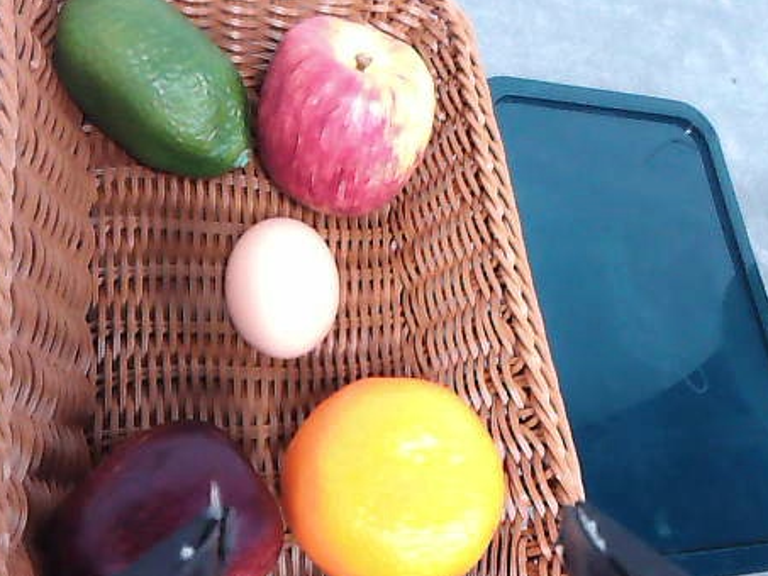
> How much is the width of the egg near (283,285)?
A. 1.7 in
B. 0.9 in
A
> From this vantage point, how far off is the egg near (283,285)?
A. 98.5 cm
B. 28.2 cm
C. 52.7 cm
B
